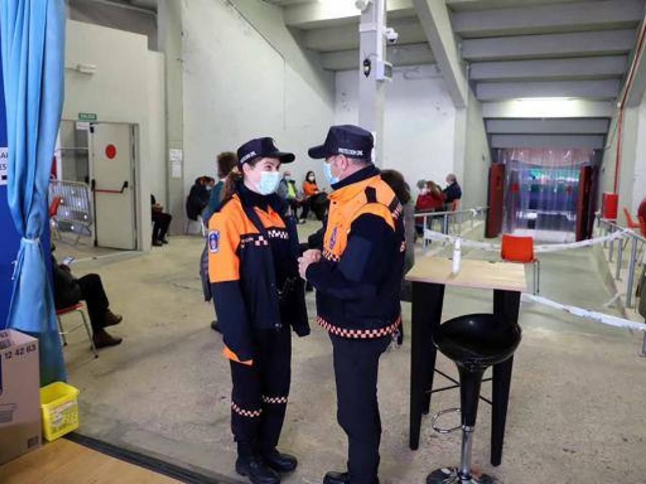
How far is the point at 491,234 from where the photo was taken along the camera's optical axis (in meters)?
14.7

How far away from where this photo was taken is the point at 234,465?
8.91 feet

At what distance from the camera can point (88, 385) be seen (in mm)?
3606

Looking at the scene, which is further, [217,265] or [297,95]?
[297,95]

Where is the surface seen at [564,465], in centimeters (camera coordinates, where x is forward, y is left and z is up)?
(277, -116, -108)

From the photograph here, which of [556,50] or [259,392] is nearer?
[259,392]

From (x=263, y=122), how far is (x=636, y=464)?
32.4ft

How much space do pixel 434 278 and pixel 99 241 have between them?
689cm

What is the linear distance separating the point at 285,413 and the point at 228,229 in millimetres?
1454

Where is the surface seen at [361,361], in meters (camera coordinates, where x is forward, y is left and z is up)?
(2.21, -0.15, -0.46)

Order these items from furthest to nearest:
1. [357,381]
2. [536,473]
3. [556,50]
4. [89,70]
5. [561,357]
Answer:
1. [556,50]
2. [89,70]
3. [561,357]
4. [536,473]
5. [357,381]

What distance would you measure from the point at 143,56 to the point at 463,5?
538 centimetres

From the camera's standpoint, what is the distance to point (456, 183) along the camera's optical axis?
11639 millimetres

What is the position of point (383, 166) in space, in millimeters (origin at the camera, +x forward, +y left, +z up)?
(13131, -1386, 1731)

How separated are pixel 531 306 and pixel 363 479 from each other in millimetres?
4287

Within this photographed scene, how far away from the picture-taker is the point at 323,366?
13.2ft

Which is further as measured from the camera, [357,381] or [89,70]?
[89,70]

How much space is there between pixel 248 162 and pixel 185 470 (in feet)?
4.82

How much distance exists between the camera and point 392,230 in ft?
6.98

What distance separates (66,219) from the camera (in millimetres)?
8774

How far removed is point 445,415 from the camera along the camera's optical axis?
130 inches

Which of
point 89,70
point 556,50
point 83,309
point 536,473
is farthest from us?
point 556,50

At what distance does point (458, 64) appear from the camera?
425 inches
